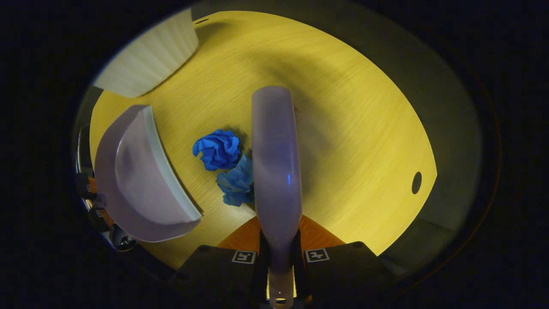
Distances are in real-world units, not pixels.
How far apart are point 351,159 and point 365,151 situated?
0.03 m

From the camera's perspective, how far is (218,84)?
0.467 feet

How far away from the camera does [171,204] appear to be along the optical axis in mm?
141

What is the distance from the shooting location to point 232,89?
5.68 inches

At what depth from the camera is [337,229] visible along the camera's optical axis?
162 mm

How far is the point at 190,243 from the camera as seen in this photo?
0.494ft

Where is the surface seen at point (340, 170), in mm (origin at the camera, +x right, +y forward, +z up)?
(82, 157, -18)

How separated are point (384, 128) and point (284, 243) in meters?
0.22

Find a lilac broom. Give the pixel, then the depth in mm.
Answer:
(274, 163), 96 mm

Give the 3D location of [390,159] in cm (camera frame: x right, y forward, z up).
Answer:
(18.3, 16.1, -0.4)

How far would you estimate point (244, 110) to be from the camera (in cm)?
14.6

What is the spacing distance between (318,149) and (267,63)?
148 millimetres

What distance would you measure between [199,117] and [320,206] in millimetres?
197

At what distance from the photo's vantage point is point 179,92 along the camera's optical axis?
0.454ft

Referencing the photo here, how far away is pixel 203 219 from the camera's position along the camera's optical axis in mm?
150
